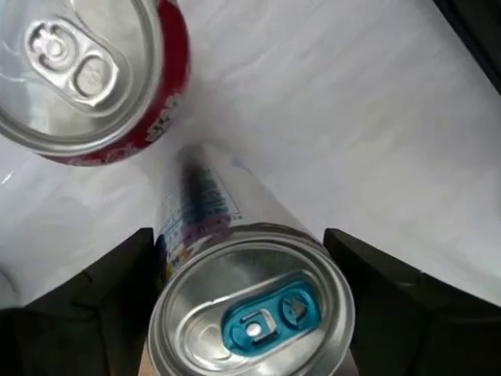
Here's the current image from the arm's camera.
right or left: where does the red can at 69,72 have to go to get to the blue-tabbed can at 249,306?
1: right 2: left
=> 1: right
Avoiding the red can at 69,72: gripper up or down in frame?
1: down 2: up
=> 1: down
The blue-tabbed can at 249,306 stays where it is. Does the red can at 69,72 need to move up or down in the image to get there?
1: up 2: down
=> 2: down
